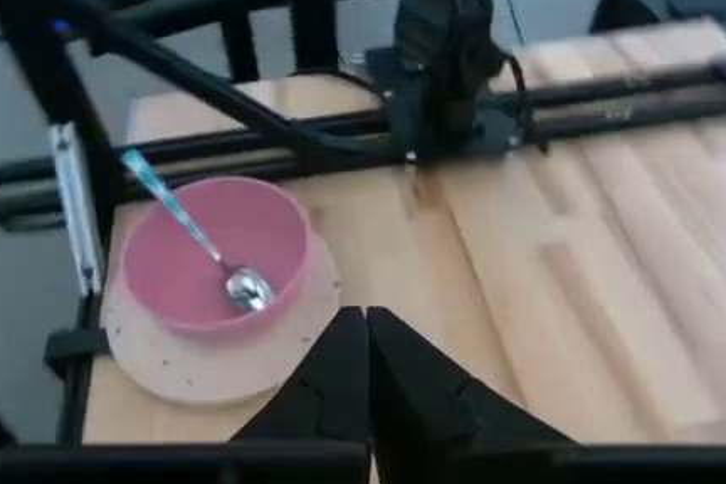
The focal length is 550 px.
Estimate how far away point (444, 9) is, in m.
0.459
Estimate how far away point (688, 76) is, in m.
0.601
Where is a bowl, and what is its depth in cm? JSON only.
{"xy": [247, 214], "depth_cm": 47.6}
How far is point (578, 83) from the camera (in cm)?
60.8
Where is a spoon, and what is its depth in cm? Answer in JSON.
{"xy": [247, 289], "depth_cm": 46.7}
